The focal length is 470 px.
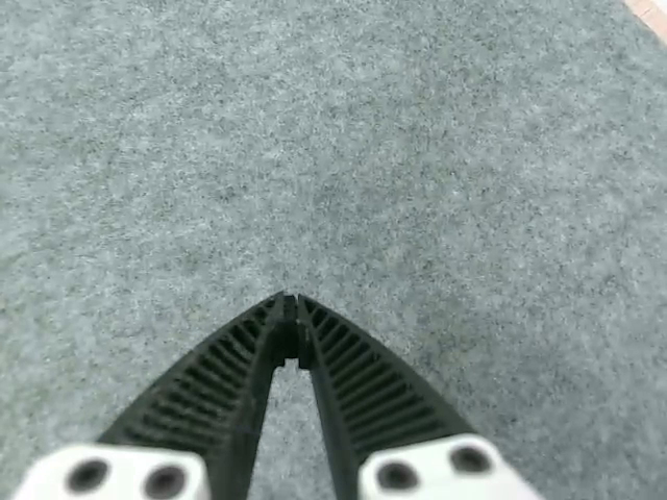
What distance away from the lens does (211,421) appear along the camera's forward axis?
0.087m

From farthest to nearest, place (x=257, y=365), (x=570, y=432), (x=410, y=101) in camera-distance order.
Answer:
(x=410, y=101) → (x=570, y=432) → (x=257, y=365)

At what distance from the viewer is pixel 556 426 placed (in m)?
0.173

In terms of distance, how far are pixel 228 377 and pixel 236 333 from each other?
0.67 inches

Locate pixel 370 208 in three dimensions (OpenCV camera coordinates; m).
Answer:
(0.017, -0.014, 0.193)

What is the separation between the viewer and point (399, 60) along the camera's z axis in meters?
0.212

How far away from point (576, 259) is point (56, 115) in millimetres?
221

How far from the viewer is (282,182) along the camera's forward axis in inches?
7.66

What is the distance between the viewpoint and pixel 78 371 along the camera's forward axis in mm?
173

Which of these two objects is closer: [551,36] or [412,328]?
[412,328]

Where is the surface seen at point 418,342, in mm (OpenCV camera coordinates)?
(34, 37, 179)

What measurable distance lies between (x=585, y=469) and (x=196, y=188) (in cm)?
18.0

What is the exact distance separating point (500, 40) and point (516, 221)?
87 millimetres

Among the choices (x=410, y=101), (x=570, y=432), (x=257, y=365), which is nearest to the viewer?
(x=257, y=365)

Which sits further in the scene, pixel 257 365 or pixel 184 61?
pixel 184 61

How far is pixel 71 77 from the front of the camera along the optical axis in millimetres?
203

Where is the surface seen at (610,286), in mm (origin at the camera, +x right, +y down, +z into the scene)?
(111, 17, 187)

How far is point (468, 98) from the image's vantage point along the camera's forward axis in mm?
209

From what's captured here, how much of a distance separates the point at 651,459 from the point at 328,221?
0.486 ft

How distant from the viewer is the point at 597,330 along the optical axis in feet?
0.598

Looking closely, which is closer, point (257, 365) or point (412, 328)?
point (257, 365)

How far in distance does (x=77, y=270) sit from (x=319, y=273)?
9.3 centimetres

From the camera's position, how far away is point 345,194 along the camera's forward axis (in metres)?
0.194
